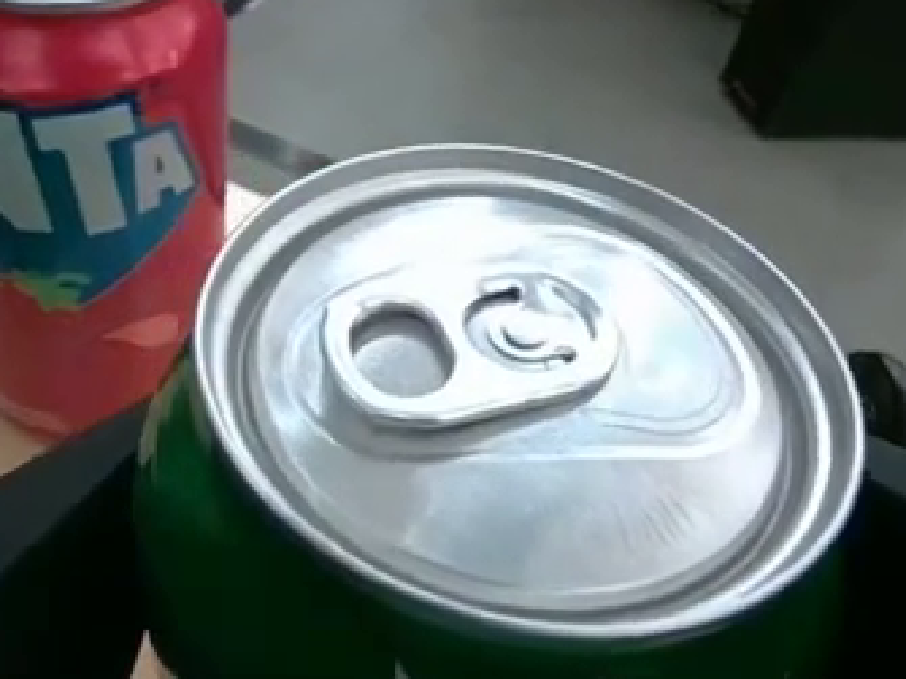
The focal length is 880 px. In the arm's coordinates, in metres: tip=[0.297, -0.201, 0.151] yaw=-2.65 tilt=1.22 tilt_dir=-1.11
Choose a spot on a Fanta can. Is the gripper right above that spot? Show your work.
Fanta can: pixel (58, 150)
Spot straight below the gripper: (474, 439)
Error right in the image ≈ -0.071 m
Error up in the image ≈ 0.067 m
Image right, in the arm's axes = (cos(yaw), sin(yaw)) = (cos(-2.65), sin(-2.65)) = (-0.882, -0.472)
Image up, in the arm's axes = (-sin(yaw), cos(yaw)) = (0.472, -0.882)
Move = error right × image right + error up × image up = -0.071 × (-0.882, -0.472) + 0.067 × (0.472, -0.882) = (0.094, -0.026) m
Target = tip + move = (0.297, -0.201) + (0.094, -0.026) = (0.391, -0.227) m
Length of the move = √(0.094² + (-0.026)²) = 0.098 m
Lined up (within 0.02 m)? 0.098 ≥ 0.02, so no
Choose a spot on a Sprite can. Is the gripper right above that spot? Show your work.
Sprite can: pixel (507, 482)
Spot straight below the gripper: (474, 439)
Error right in the image ≈ -0.004 m
Error up in the image ≈ -0.029 m
Image right, in the arm's axes = (cos(yaw), sin(yaw)) = (cos(-2.65), sin(-2.65)) = (-0.882, -0.472)
Image up, in the arm's axes = (-sin(yaw), cos(yaw)) = (0.472, -0.882)
Move = error right × image right + error up × image up = -0.004 × (-0.882, -0.472) + (-0.029) × (0.472, -0.882) = (-0.010, 0.027) m
Target = tip + move = (0.297, -0.201) + (-0.010, 0.027) = (0.287, -0.174) m
Length of the move = √((-0.010)² + 0.027²) = 0.029 m
Lined up (within 0.02 m)? 0.029 ≥ 0.02, so no
